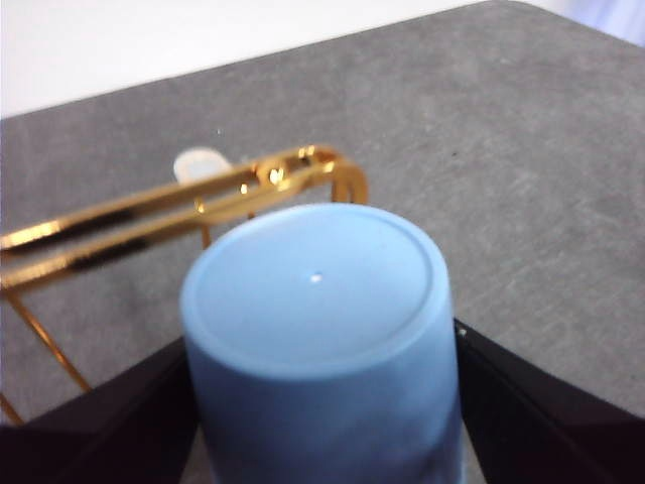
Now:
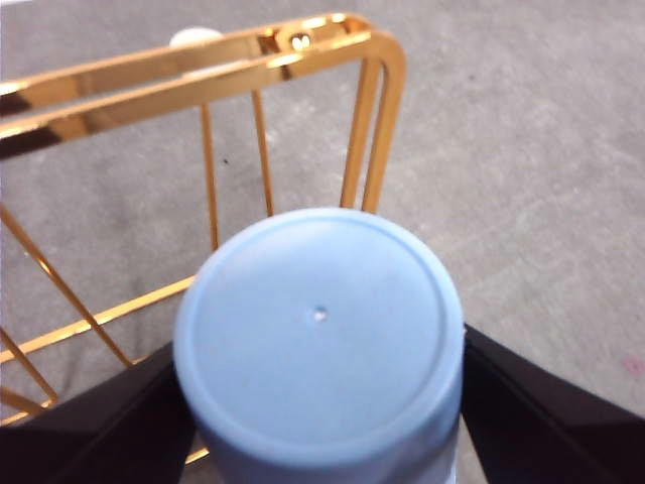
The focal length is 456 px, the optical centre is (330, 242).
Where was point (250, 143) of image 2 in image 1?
hidden
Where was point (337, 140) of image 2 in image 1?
hidden
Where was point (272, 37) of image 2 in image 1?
[254, 173]
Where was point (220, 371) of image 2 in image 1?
moved
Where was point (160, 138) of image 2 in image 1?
hidden
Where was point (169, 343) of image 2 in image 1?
on the gripper
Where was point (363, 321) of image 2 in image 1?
moved
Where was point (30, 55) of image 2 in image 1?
[50, 156]
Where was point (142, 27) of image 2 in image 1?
[153, 125]
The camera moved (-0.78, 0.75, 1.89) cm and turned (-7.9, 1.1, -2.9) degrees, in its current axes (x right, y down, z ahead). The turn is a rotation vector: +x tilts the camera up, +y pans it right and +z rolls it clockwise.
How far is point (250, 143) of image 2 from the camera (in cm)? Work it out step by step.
In image 1: hidden, so can't triangulate
Estimated depth ≈ 34.4 cm
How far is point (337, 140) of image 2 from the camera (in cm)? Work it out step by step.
In image 1: hidden, so can't triangulate
Estimated depth ≈ 35.0 cm
